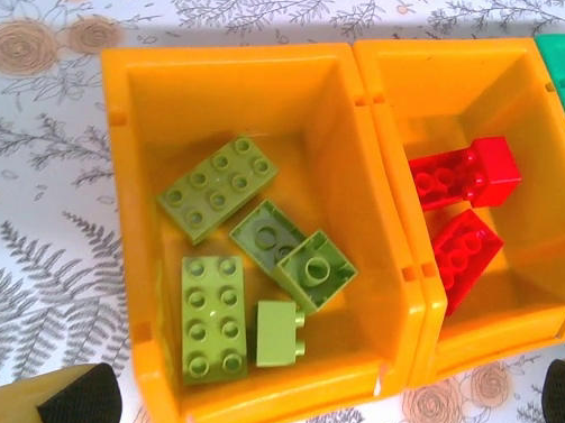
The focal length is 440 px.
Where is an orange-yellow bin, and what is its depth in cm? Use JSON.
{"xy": [438, 93], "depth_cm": 28.0}
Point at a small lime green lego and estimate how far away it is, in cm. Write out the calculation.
Location: (229, 177)
Edges: (175, 221), (260, 150)
Apparent size = √((260 − 175)² + (221 − 150)²) = 111 px
Physical size ≈ 6.3 cm
Distance from the camera = focal length × physical size ÷ apparent size = 440 × 6.3 ÷ 111 = 25.0 cm
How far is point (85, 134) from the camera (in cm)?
25.5
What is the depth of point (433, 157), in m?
0.281
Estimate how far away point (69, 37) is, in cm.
27.0
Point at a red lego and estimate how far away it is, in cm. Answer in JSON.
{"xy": [479, 174], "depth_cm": 25.4}
